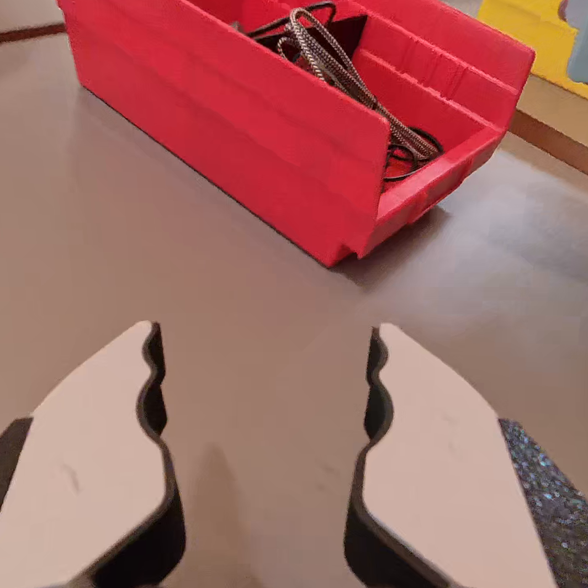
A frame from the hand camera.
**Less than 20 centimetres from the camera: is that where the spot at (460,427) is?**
Yes.

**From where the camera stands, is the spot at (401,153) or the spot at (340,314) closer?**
The spot at (340,314).

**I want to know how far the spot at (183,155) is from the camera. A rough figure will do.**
34 centimetres.

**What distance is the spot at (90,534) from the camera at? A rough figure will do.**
6 centimetres.

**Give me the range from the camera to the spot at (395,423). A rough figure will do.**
9 centimetres.

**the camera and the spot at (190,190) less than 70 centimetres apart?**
Yes.

